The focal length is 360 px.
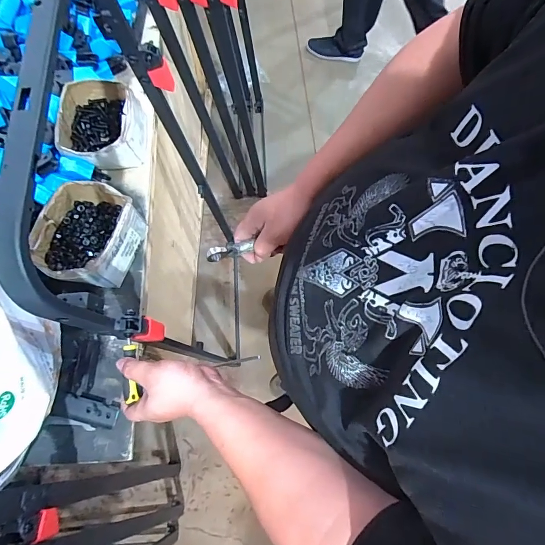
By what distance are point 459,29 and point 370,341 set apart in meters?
0.298

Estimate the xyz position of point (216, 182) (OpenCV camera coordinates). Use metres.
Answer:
(-0.249, -0.402, 1.620)

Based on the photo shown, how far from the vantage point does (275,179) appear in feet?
5.383

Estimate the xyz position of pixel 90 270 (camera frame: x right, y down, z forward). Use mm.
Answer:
(-284, -3, 565)

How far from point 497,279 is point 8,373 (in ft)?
1.317

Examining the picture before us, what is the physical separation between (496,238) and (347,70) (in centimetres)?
197.2

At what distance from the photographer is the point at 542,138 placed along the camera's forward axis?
16.8 centimetres

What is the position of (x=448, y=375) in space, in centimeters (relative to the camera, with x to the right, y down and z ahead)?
(9.2, 5.4, 18.8)

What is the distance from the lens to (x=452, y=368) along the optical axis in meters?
0.188

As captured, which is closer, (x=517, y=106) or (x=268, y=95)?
(x=517, y=106)

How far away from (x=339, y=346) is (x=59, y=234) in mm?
573

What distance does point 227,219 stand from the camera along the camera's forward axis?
5.078 ft

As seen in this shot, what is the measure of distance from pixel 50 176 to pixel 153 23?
50.4 centimetres

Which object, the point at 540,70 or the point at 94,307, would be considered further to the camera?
the point at 94,307

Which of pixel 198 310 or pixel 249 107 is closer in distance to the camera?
pixel 198 310

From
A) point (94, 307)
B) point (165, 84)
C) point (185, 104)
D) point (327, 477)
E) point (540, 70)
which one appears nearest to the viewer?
point (540, 70)

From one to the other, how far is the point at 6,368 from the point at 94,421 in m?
0.276

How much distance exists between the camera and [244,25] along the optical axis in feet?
4.675

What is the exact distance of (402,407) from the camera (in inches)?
8.33

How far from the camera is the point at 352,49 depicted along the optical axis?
1824mm

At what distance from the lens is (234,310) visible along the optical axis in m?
1.394

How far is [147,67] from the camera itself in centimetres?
68.0

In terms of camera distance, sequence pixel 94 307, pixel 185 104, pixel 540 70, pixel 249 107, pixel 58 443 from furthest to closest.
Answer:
pixel 249 107 > pixel 185 104 > pixel 58 443 > pixel 94 307 > pixel 540 70
